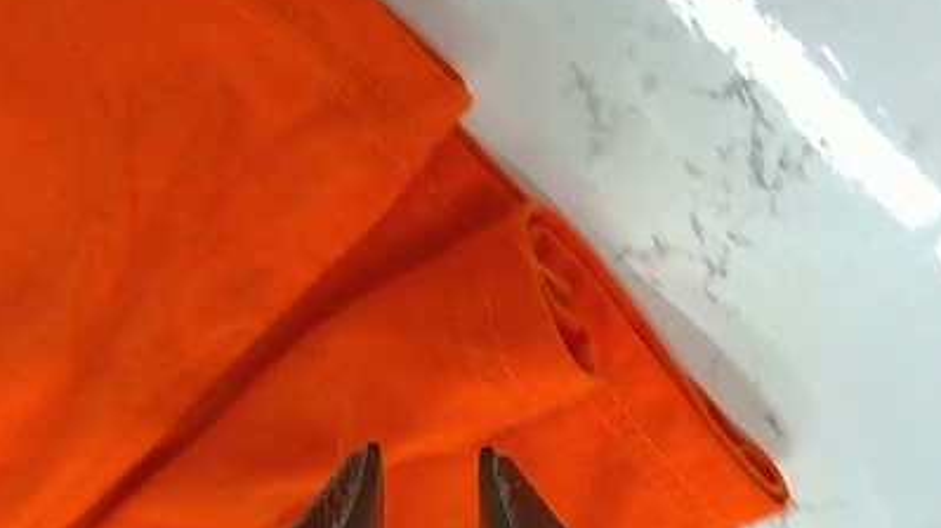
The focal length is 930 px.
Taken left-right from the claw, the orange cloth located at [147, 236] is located 60 mm left.
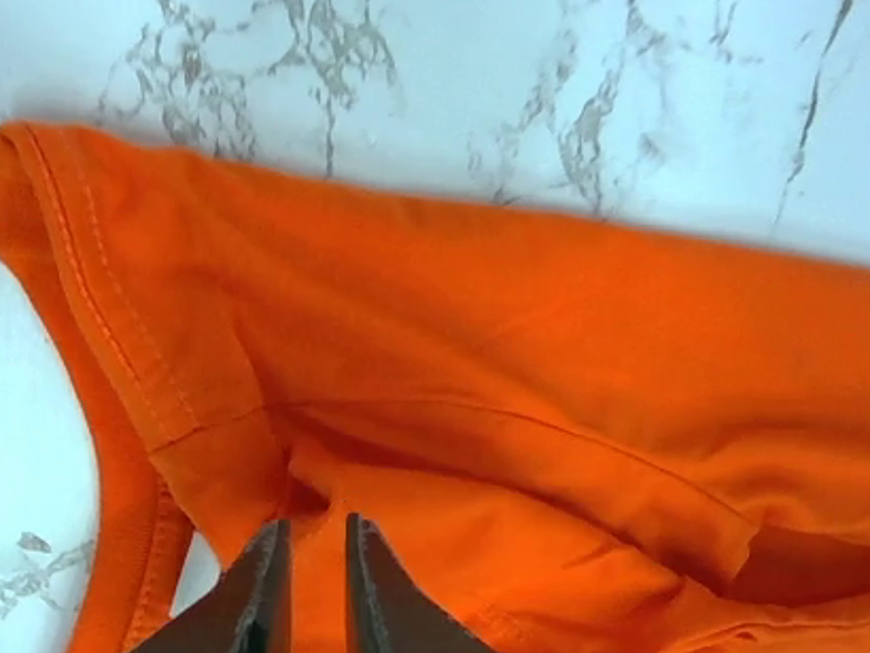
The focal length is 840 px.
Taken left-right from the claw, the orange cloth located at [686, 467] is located 117 mm right.
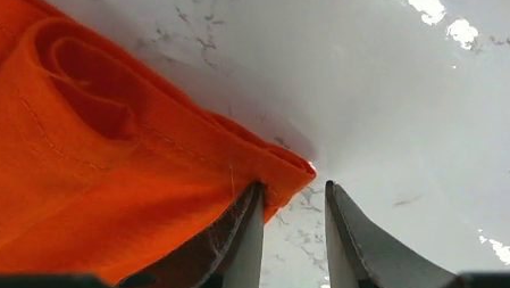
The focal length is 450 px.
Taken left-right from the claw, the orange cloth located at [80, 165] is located 62 mm left.
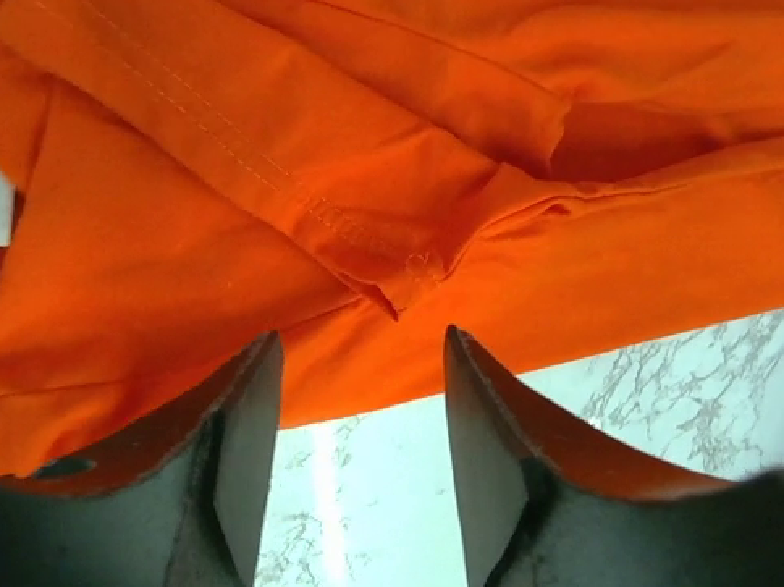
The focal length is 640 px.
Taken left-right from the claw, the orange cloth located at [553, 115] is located 69 mm right.
